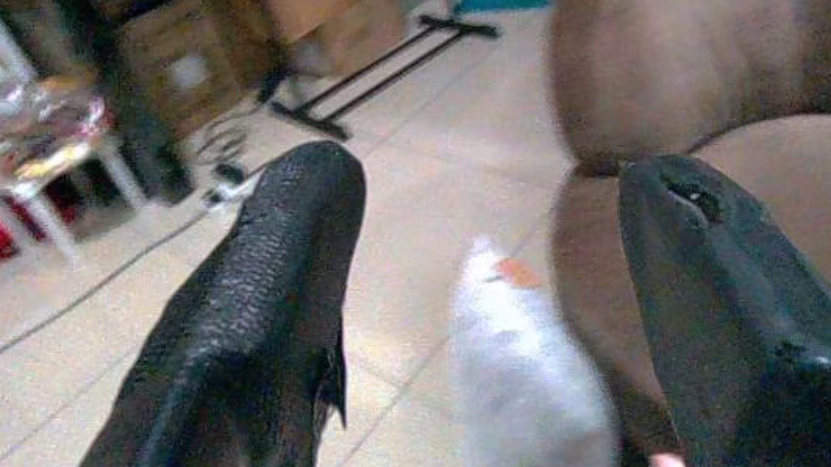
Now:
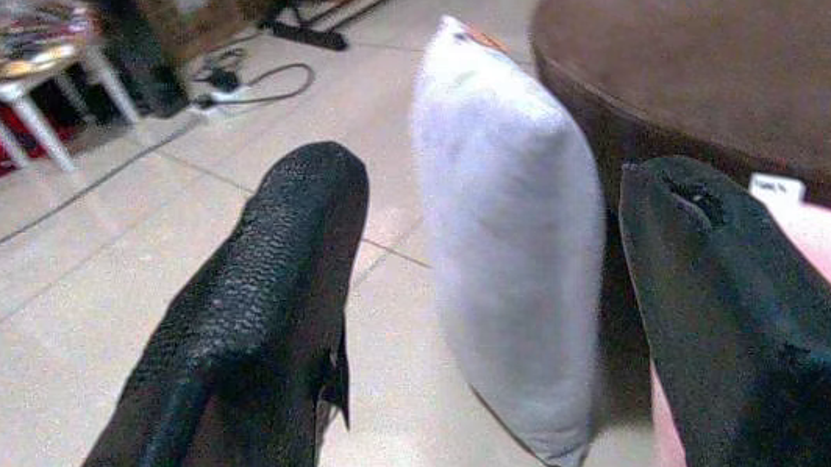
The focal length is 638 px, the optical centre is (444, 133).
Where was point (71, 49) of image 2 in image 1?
[85, 149]
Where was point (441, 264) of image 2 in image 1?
[472, 466]
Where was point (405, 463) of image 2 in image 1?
out of view
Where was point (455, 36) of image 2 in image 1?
[489, 270]
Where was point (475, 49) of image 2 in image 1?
[510, 294]
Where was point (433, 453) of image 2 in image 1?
out of view
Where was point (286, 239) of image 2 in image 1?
on the gripper
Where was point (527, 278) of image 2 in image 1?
out of view
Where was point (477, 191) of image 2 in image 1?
[516, 442]
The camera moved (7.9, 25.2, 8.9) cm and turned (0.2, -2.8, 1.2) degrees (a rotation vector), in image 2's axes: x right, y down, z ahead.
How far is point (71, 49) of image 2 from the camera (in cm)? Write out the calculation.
Match in image 1: (85, 149)
Lens distortion: small
With the camera's turn undone = (85, 149) rotated by (-0.2, 2.8, -1.2) degrees = (125, 158)
Disparity in y = 158 - 49 = 109 px
Pixels from centre = 158 - 133 = 25 px
Depth = (focal length · move down - pixels from centre · move ahead) / disparity = (638 · 25.2 - 25 · 8.9) / 109 = (16077.6 - 222.5) / 109 = 15855.1 / 109 = 145.5 cm
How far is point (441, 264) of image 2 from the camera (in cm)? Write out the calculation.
Match in image 1: (472, 466)
Lens distortion: small
With the camera's turn undone = (472, 466) rotated by (-0.2, 2.8, -1.2) degrees = (510, 469)
Disparity in y = 469 - 264 = 205 px
Pixels from centre = 469 - 133 = 336 px
Depth = (focal length · move down - pixels from centre · move ahead) / disparity = (638 · 25.2 - 336 · 8.9) / 205 = (16077.6 - 2990.4) / 205 = 13087.2 / 205 = 63.8 cm
